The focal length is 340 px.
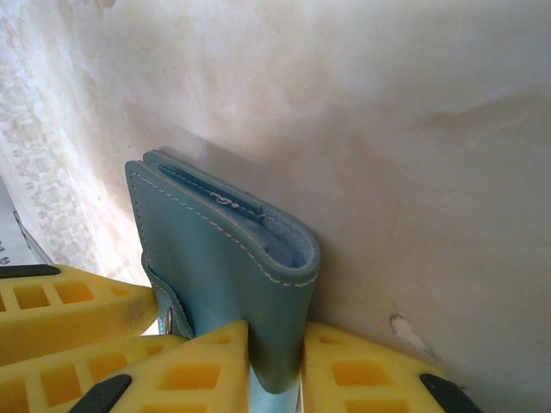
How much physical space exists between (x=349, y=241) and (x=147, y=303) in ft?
0.282

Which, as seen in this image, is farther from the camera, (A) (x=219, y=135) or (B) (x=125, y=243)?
(B) (x=125, y=243)

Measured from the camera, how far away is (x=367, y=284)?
0.242 feet

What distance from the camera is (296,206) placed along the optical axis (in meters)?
0.081

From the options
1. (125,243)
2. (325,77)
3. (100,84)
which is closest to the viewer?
(325,77)

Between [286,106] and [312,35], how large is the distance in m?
0.015

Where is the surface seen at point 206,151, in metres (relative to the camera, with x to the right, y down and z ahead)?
(-0.020, -0.017, 0.099)

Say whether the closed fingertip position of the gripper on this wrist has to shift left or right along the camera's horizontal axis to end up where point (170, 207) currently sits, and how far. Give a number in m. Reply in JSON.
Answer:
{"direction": "left", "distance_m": 0.030}

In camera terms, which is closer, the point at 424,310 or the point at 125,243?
the point at 424,310

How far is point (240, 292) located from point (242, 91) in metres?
0.048

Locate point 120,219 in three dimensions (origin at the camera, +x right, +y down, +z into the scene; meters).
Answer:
(-0.083, 0.005, 0.180)

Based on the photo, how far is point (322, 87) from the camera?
6.3 cm

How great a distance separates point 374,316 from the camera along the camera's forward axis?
7.6 centimetres

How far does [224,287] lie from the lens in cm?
8.8

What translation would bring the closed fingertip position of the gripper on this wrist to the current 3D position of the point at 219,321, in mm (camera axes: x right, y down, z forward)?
(-17, -4, 3)

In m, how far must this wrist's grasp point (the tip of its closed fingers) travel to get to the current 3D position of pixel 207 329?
0.025

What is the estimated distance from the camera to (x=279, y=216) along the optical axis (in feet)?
0.270

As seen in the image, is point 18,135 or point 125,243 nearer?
point 125,243

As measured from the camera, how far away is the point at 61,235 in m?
0.326

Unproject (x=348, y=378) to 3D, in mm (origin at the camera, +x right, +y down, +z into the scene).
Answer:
(15, 36, 72)

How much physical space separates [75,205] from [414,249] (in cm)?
24.5

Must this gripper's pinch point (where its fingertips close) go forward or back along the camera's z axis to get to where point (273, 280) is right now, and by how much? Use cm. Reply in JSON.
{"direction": "back", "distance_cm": 2.5}

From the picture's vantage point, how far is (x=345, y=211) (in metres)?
0.071

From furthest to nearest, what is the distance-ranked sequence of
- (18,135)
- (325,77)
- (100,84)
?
(18,135), (100,84), (325,77)

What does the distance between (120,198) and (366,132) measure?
0.467 feet

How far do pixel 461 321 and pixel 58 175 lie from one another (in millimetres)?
266

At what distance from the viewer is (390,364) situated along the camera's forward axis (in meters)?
0.067
